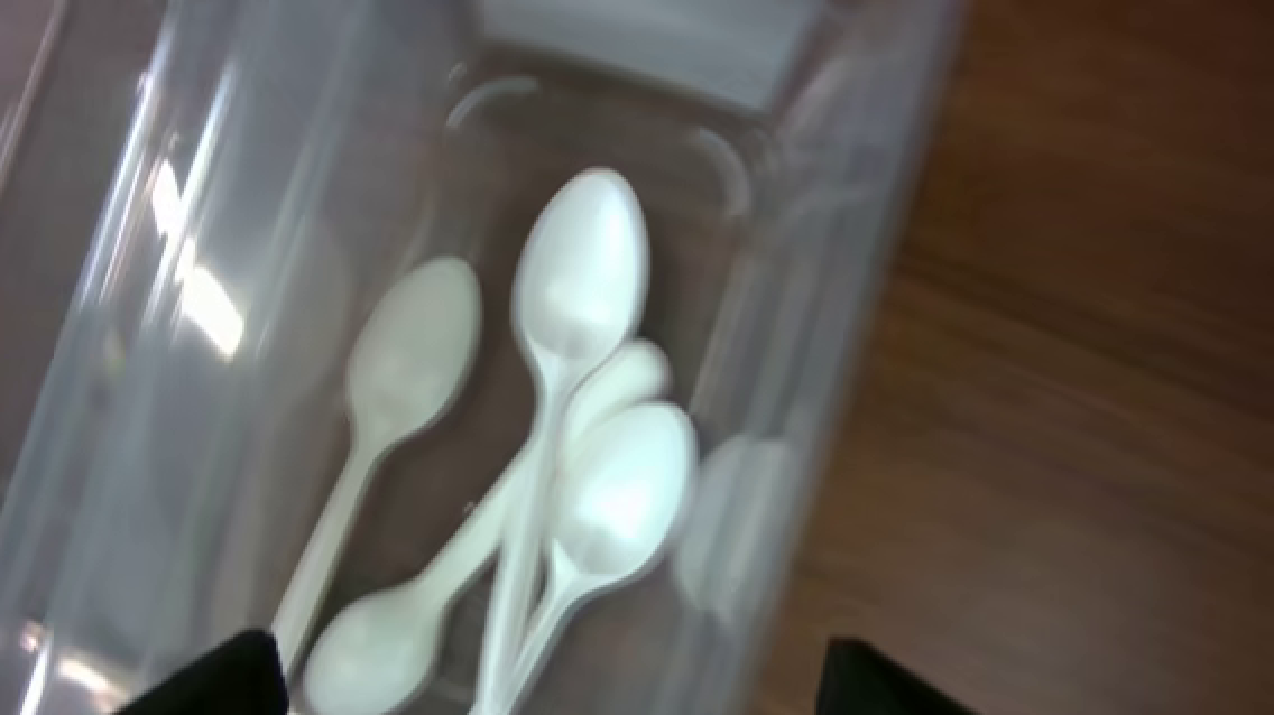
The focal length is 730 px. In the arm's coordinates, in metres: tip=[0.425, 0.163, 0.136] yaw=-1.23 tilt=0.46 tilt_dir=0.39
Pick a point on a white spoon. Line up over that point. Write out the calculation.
White spoon: pixel (413, 348)
Where the gripper would land: (560, 529)
Gap right in the image ≈ -0.048 m
Gap up in the image ≈ 0.056 m
Image right, in the arm's axes = (cos(yaw), sin(yaw)) = (cos(-1.23), sin(-1.23)) = (0.334, -0.942)
Image up, in the arm's axes = (-sin(yaw), cos(yaw)) = (0.942, 0.334)
Move = gap right × image right + gap up × image up = -0.048 × (0.334, -0.942) + 0.056 × (0.942, 0.334) = (0.037, 0.064) m
New position = tip + move = (0.425, 0.163) + (0.037, 0.064) = (0.462, 0.227) m
Length of the move = √(0.037² + 0.064²) = 0.074 m
Lined up before the move (within 0.02 m)? 0.074 ≥ 0.02, so no
